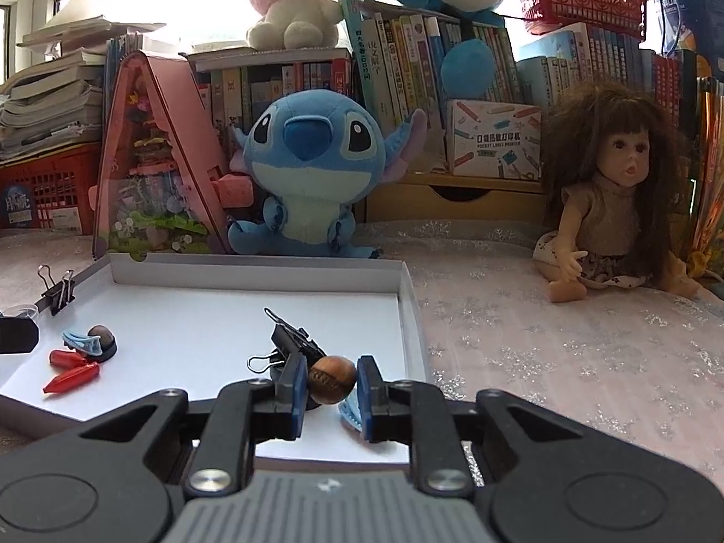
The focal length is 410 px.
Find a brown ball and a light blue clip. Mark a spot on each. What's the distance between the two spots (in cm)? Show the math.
Brown ball: at (334, 375), depth ≈ 12.7 cm
Light blue clip: at (82, 342), depth ≈ 25.1 cm
Offset in the image plane ≈ 18.1 cm
Depth offset = 25.1 - 12.7 = 12.4 cm
Distance = √(offset in the image plane² + depth offset²) = √(18.1² + 12.4²) = 21.9 cm
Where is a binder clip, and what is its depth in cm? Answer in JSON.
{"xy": [58, 293], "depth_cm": 29.8}
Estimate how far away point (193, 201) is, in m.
0.417
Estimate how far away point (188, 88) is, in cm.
43.4
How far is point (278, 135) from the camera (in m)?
0.383
